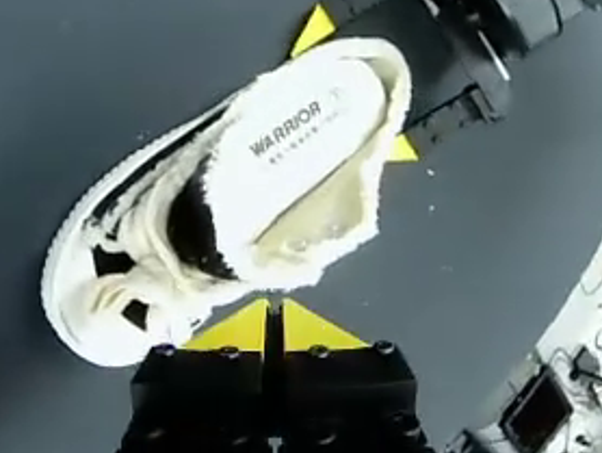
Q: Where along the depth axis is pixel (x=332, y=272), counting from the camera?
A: 314 millimetres
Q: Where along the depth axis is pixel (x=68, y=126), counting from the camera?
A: 249 millimetres
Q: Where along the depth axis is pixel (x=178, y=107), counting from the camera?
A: 271 millimetres
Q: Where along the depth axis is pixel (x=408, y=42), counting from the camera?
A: 321 millimetres
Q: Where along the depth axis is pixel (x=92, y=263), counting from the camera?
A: 220 millimetres
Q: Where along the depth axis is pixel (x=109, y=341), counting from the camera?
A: 227 millimetres
